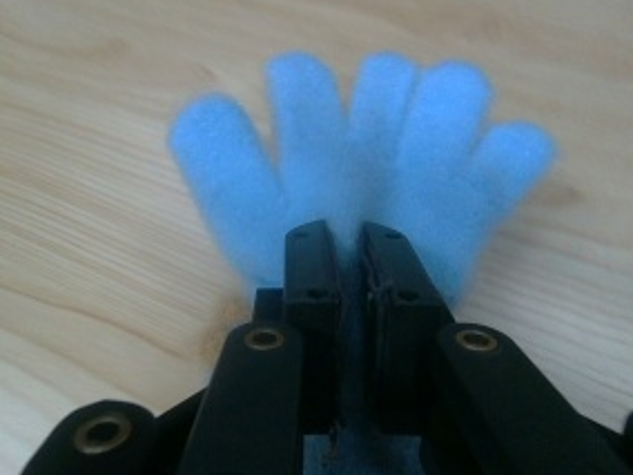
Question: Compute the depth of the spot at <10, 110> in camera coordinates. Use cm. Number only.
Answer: 18.2

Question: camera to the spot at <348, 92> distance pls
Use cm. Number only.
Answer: 17.7

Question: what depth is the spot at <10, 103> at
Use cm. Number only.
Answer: 18.3

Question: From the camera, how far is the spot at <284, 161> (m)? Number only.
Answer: 0.137

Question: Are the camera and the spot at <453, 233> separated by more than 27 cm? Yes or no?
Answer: no

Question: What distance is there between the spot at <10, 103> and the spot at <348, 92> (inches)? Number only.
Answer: 5.2

